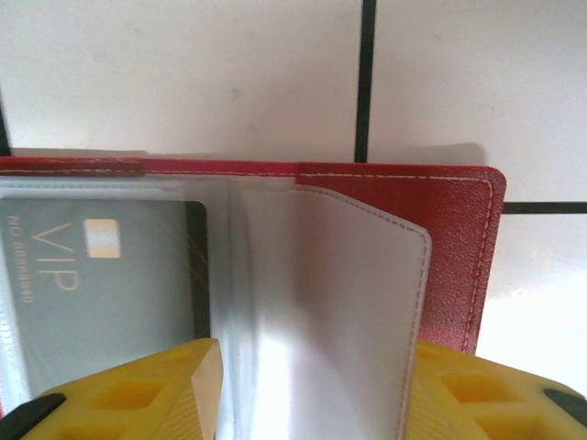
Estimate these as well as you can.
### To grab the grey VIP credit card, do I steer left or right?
left

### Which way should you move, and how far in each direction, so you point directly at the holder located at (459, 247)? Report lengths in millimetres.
right: 47, then up: 19

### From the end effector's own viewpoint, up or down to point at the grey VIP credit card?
up

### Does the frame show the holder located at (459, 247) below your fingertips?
no

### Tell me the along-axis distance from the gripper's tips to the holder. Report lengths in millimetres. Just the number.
24

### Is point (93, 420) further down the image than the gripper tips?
yes

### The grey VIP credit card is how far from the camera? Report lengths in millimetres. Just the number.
101

